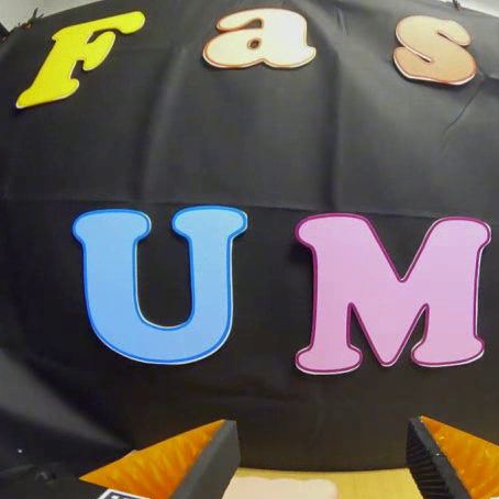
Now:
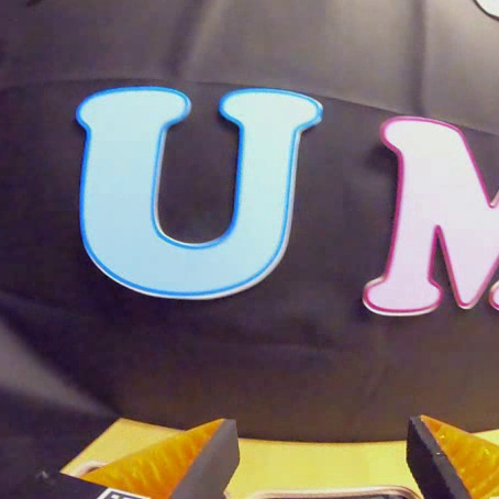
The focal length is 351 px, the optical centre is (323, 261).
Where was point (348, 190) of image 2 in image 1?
[278, 278]
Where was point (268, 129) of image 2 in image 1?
[208, 239]
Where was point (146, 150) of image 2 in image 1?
[125, 259]
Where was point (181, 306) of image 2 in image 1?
[165, 369]
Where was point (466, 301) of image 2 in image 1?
[387, 360]
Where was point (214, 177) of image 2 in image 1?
[176, 277]
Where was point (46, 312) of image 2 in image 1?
[71, 372]
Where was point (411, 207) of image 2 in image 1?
[325, 291]
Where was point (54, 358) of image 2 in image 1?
[79, 405]
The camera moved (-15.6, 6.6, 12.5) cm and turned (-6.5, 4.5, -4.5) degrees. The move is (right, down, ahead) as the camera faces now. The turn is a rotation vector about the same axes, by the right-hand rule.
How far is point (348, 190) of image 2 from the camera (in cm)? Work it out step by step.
In image 1: (278, 278)
Lens distortion: too large to triangulate
Depth: about 43.7 cm
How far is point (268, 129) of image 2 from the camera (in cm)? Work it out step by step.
In image 1: (208, 239)
Lens distortion: too large to triangulate
Depth: about 40.9 cm
